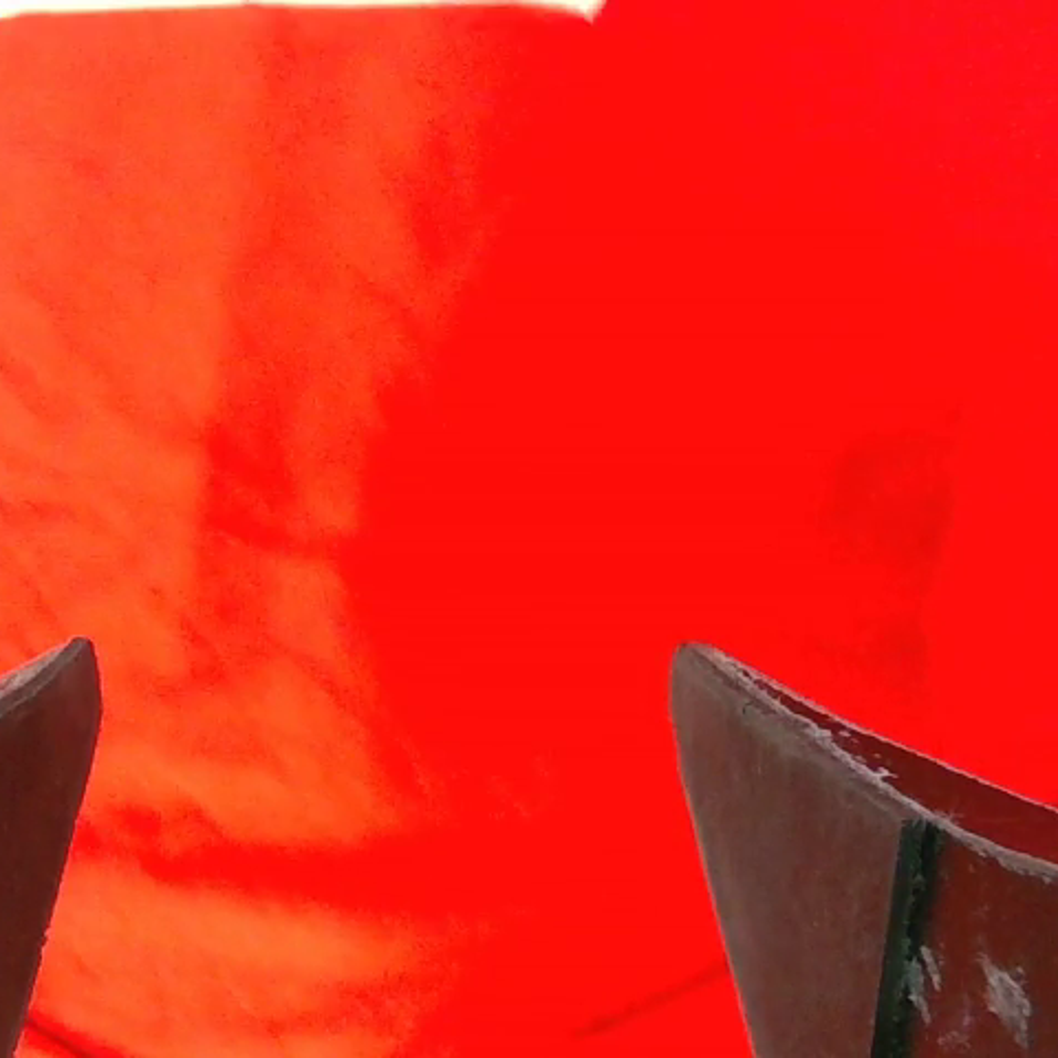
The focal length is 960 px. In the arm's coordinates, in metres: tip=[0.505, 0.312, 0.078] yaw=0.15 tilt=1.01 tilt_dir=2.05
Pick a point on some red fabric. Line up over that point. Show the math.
Red fabric: at (391, 362)
Spot straight below the gripper: (495, 651)
Error right in the picture ≈ -0.024 m
Error up in the picture ≈ 0.060 m
Picture right, in the arm's axes = (cos(yaw), sin(yaw)) = (cos(0.15), sin(0.15)) = (0.989, 0.149)
Picture up, in the arm's axes = (-sin(yaw), cos(yaw)) = (-0.149, 0.989)
Move = error right · picture right + error up · picture up = -0.024 · (0.989, 0.149) + 0.060 · (-0.149, 0.989) = (-0.033, 0.056) m
Goal = tip + move = (0.505, 0.312) + (-0.033, 0.056) = (0.472, 0.368) m
Length of the move = √((-0.033)² + 0.056²) = 0.065 m
Lined up before moving (within 0.02 m)? 0.065 ≥ 0.02, so no
